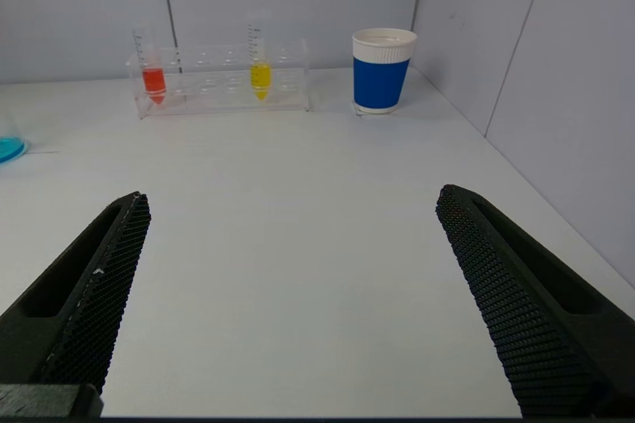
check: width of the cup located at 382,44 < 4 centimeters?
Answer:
no
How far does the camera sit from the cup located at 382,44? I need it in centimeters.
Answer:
44.0 centimeters or so.
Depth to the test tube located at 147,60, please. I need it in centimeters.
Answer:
The test tube located at 147,60 sits about 51.0 centimeters away.
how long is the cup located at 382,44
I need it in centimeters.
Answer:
around 10.8 centimeters
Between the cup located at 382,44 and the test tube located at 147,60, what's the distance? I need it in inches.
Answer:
About 11.9 inches.
